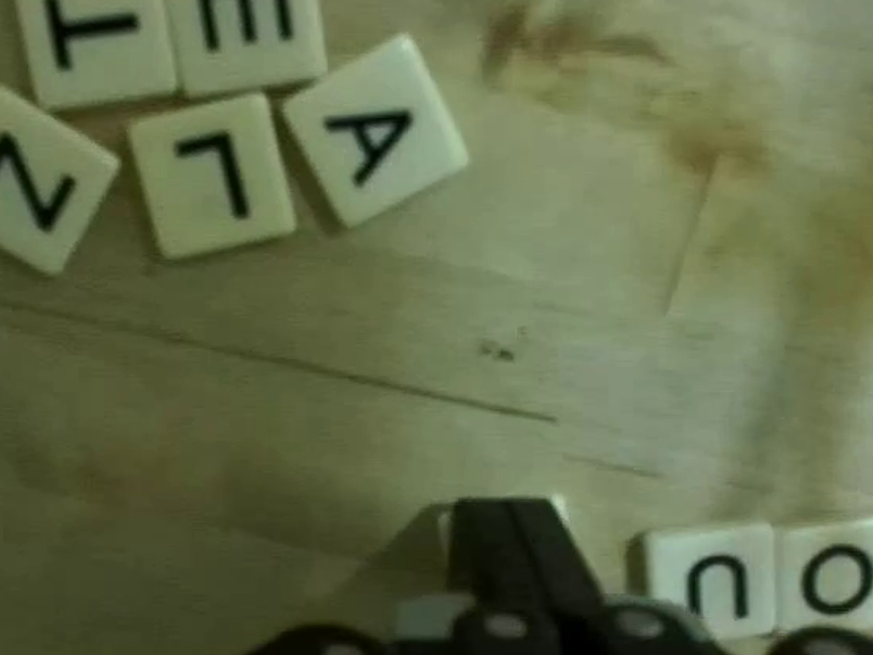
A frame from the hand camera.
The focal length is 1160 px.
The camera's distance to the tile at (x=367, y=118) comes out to 15.0 cm.
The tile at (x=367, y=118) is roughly 1.9 cm across.
